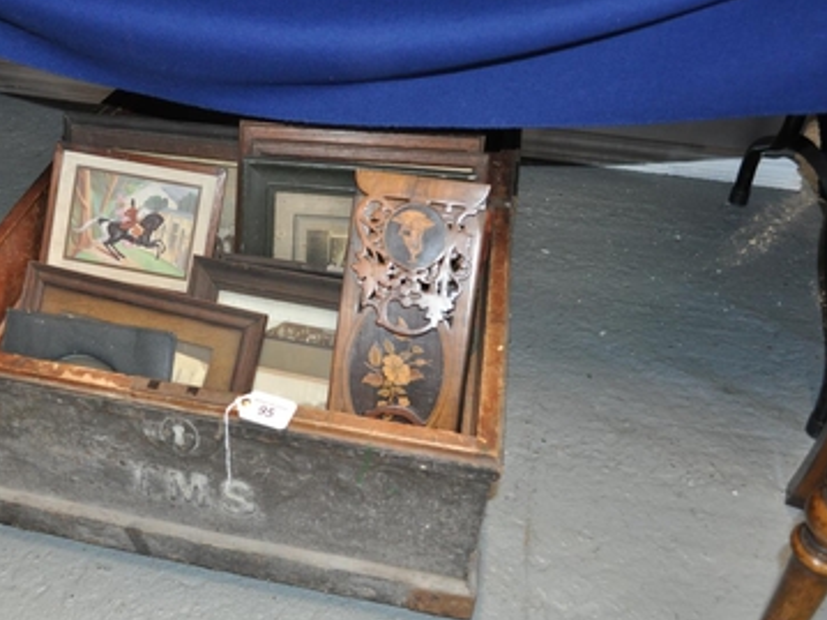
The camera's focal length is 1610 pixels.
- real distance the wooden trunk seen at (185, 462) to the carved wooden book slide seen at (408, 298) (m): 0.32
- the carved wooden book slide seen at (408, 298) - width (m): 0.15
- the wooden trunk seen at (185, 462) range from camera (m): 1.76
